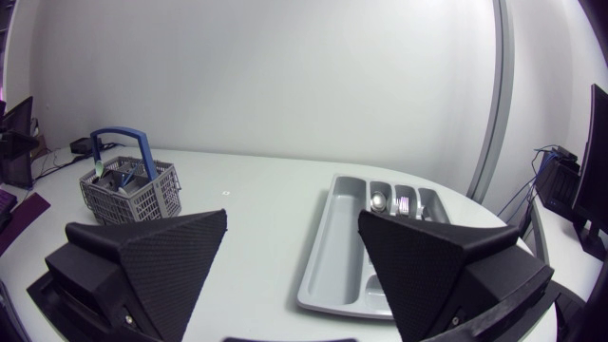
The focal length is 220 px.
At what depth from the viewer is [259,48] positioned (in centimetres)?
65.3

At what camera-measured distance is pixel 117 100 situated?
2.493 feet

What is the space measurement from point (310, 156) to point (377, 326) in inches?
24.50

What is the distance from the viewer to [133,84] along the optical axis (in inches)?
28.56

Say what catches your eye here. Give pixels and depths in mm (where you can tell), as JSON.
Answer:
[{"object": "white table", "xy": [256, 185], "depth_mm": 585}, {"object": "spoon", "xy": [381, 200], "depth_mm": 493}, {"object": "fork", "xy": [404, 201], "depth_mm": 488}, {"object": "basket", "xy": [133, 194]}, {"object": "blue handle", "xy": [142, 142], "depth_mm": 310}, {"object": "grey organizer", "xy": [327, 256], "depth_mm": 354}]

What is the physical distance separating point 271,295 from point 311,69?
644 millimetres

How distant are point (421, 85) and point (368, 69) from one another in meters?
0.21

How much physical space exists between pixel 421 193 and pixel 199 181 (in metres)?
0.61

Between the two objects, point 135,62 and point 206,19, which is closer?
point 206,19

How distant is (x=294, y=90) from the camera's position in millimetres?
702

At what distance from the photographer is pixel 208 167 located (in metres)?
0.68

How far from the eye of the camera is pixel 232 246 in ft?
1.21

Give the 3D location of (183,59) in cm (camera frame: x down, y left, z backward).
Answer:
(-38.2, 42.3, -67.7)

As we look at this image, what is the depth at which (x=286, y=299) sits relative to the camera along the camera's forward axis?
10.67 inches

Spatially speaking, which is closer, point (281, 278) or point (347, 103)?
point (281, 278)

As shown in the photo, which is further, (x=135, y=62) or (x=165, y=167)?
(x=135, y=62)

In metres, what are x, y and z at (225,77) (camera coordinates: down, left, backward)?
(-0.293, 0.246, -0.699)

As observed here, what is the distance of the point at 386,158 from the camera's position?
2.505 feet
